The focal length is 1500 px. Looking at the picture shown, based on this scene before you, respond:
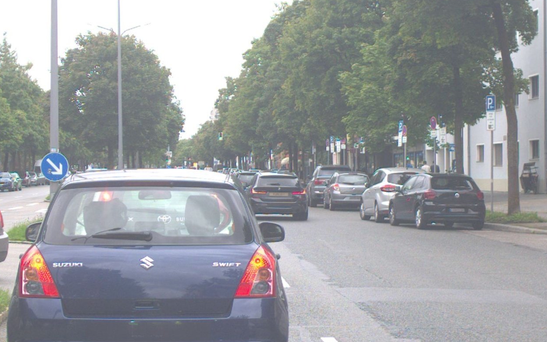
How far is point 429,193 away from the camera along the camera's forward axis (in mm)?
38171

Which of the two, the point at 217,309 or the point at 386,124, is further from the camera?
the point at 386,124

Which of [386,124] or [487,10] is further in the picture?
[386,124]

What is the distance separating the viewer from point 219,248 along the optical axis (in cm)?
882

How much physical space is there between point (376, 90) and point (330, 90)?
688 centimetres

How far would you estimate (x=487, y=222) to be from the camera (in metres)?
38.8

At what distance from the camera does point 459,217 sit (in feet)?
125

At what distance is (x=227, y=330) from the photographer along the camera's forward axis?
28.2 feet

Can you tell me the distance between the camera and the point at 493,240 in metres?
32.7

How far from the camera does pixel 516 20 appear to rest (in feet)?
131

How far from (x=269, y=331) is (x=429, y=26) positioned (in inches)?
1289

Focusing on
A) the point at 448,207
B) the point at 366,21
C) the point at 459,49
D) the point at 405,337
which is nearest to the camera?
the point at 405,337

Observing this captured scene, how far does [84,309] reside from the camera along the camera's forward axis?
8630 millimetres

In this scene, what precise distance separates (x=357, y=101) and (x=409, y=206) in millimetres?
24853

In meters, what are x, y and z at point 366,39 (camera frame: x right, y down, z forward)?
(3.91, -5.49, 63.40)

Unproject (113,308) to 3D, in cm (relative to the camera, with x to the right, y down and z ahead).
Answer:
(-92, 78, 858)

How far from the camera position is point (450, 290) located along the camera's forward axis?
1935 cm

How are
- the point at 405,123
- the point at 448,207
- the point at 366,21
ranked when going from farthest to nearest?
1. the point at 366,21
2. the point at 405,123
3. the point at 448,207

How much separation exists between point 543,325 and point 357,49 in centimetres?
4876

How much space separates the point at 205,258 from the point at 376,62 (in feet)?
182

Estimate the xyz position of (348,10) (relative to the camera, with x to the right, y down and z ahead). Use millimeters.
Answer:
(3216, -6819, 64425)

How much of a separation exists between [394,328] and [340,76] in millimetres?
50255

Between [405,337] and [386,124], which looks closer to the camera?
[405,337]
